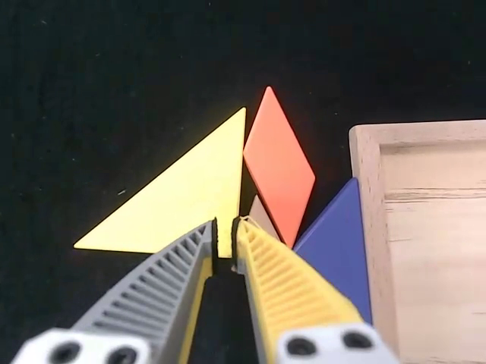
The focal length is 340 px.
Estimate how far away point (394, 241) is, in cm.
15.6
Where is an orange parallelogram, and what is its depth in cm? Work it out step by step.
Location: (279, 167)
Endpoints: (253, 179), (304, 154)
Apparent span = √((304 − 253)² + (179 − 154)²) = 57 px
Physical span ≈ 2.7 cm
Depth = focal length × physical span / apparent span = 340 × 2.7 / 57 = 16.1 cm
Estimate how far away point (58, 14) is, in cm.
16.7
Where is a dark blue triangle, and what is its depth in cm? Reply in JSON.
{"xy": [338, 243], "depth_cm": 15.1}
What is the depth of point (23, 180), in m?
0.155
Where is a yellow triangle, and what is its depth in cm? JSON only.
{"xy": [186, 197], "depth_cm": 15.4}
